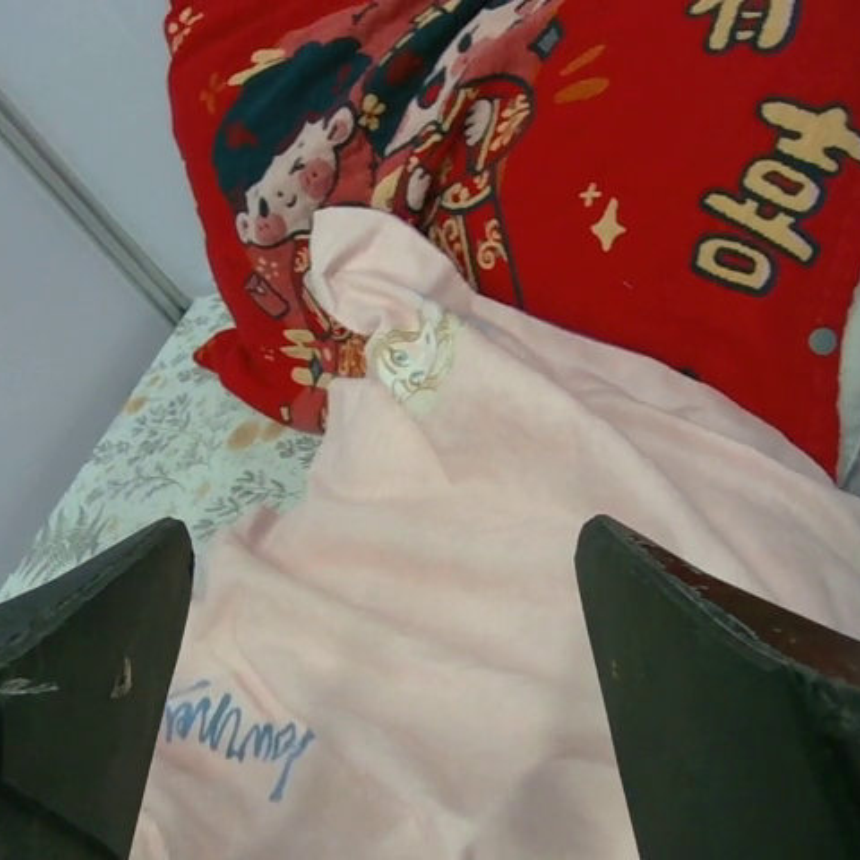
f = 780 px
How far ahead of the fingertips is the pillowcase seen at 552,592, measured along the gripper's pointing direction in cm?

10.0 cm

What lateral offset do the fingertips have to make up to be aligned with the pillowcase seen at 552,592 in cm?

8.0 cm right

